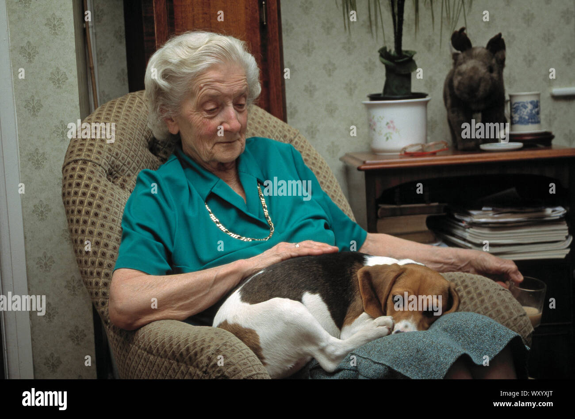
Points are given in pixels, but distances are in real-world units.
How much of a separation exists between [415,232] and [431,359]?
47.1 inches

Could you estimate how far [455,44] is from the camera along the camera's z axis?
205cm

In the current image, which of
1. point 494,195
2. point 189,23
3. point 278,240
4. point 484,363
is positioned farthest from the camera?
point 494,195

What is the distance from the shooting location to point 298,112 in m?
2.36

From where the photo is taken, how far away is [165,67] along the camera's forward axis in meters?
1.34

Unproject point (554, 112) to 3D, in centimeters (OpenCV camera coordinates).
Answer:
(123, -44, 243)

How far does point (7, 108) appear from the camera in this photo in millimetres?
1726

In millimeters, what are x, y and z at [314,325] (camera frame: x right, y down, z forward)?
(52, 226, 1031)

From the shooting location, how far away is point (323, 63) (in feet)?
7.66

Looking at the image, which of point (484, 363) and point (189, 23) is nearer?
point (484, 363)

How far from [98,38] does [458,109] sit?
147 cm

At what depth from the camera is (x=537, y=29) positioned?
7.79 ft

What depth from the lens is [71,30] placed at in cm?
174

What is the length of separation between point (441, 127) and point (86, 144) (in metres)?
1.61

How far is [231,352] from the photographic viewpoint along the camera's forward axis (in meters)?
0.95

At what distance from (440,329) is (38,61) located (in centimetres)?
149

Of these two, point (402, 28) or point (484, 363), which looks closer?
point (484, 363)

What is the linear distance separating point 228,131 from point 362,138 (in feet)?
3.85

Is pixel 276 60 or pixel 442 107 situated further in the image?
pixel 442 107

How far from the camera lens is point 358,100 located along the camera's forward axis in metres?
2.38

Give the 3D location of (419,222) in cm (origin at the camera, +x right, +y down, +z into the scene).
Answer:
(53, 5, 211)

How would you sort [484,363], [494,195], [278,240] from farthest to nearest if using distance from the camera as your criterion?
1. [494,195]
2. [278,240]
3. [484,363]

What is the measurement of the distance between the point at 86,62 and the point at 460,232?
1.59 meters
